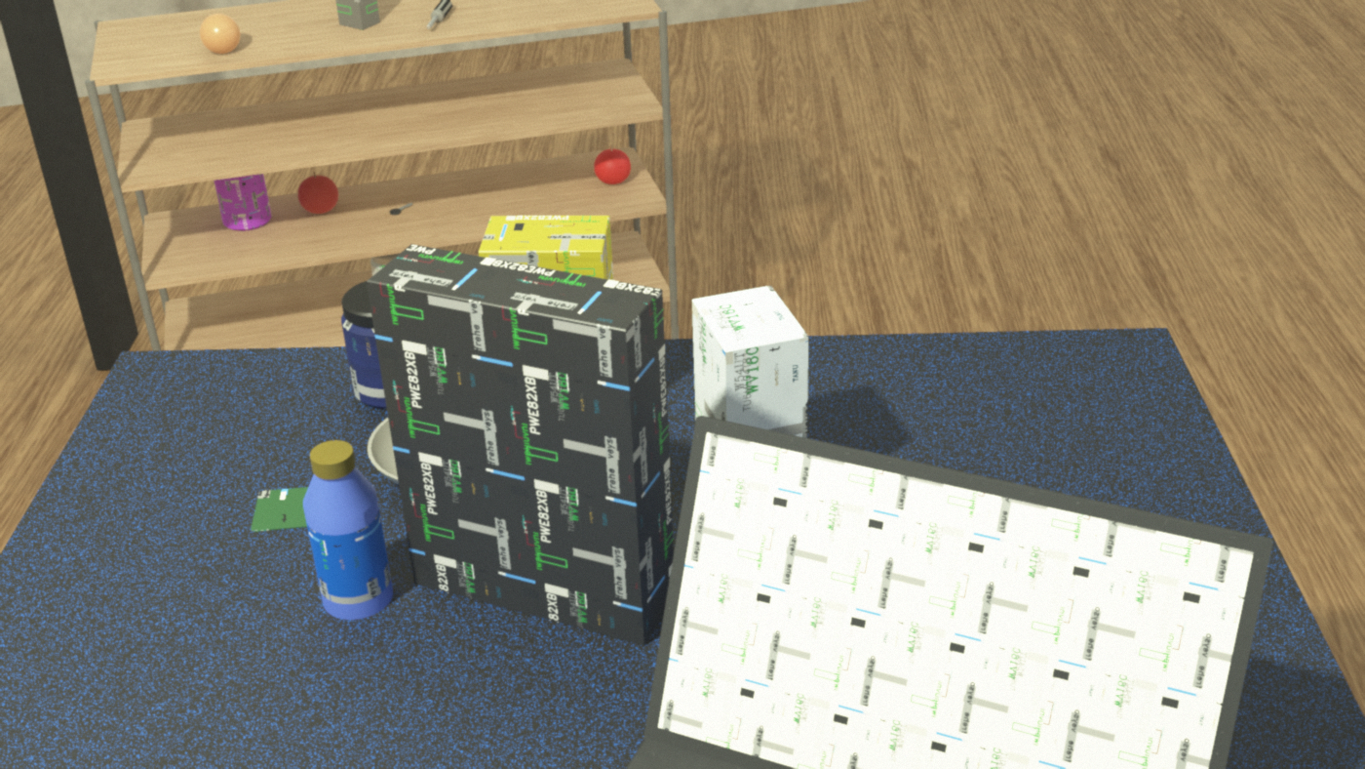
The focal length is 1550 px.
[INFO] the box at (x=529, y=436) depth from viewpoint: 1.05 metres
[INFO] the point at (x=323, y=330) vs the bottle at (x=346, y=535) nearer: the bottle at (x=346, y=535)
[INFO] depth of the point at (x=1251, y=683): 1.06 metres
